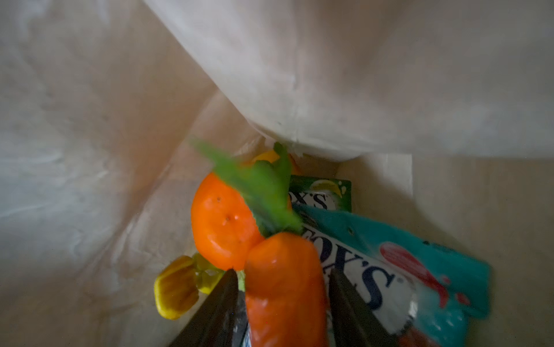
**How far is the fingertip position from the carrot seen at (x=284, y=300)? (in centimeters)**
1.5cm.

